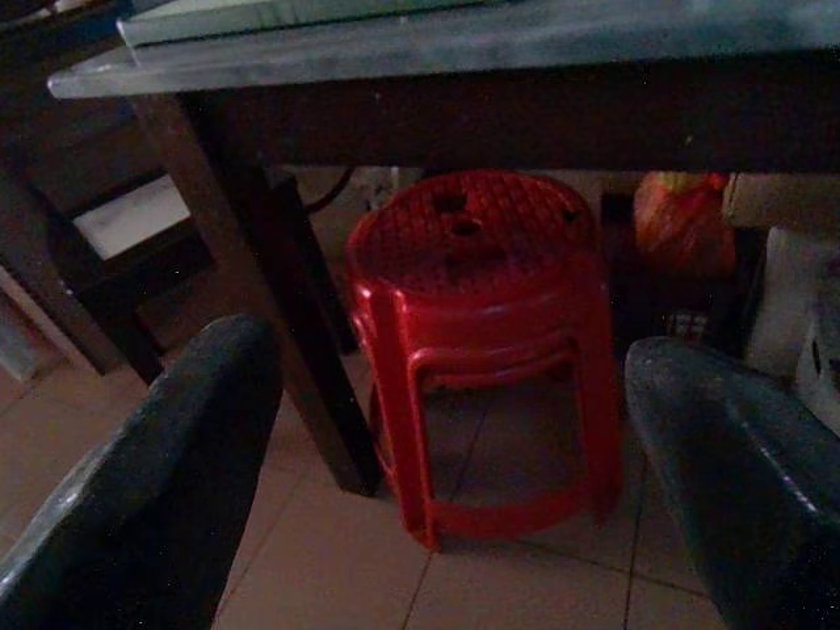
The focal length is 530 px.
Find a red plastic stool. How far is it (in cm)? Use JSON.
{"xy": [479, 341], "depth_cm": 53.8}
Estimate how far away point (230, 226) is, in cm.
51.8
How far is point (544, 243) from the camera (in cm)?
57.5
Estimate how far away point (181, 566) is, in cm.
6.4
